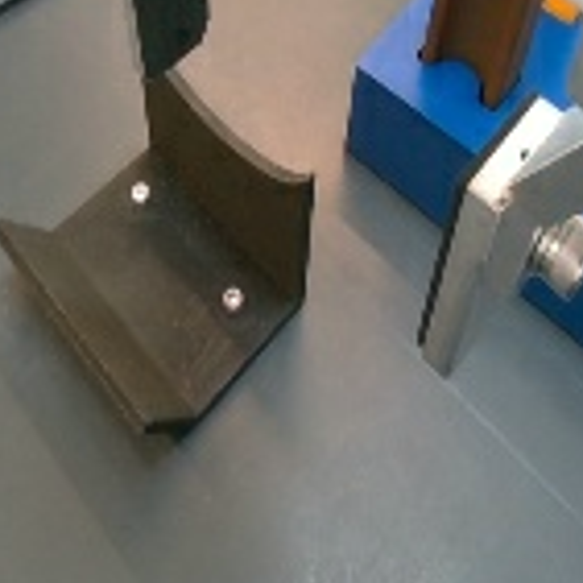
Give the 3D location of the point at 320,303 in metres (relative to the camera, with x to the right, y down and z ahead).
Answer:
(0.015, 0.005, 0.345)

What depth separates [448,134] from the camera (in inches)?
13.23

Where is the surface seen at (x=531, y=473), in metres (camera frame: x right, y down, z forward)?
(0.113, 0.065, 0.309)

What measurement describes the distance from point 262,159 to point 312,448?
106mm

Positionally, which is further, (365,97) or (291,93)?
(291,93)

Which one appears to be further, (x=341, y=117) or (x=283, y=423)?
(x=341, y=117)

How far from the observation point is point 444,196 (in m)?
0.358

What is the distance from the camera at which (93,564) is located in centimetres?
27.9

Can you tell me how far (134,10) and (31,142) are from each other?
27.1 centimetres

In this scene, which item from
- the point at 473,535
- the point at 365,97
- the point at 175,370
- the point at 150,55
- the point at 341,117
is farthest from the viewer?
the point at 341,117

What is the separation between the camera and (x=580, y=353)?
1.115 ft

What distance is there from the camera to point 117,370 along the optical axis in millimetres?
286

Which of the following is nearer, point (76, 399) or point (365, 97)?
point (76, 399)

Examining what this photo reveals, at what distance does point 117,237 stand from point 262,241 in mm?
82

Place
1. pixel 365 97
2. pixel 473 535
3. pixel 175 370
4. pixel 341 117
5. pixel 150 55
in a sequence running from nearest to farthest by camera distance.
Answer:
pixel 150 55 < pixel 473 535 < pixel 175 370 < pixel 365 97 < pixel 341 117

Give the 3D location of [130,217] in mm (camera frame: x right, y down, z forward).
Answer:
(-90, -31, 355)

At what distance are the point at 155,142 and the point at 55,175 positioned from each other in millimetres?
62

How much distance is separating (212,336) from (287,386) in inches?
1.65

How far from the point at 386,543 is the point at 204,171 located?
168mm

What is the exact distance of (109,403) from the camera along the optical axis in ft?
1.028

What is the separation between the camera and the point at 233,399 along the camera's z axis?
31.8cm

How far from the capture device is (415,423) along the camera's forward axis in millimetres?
317

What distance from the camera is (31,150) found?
38.4 cm
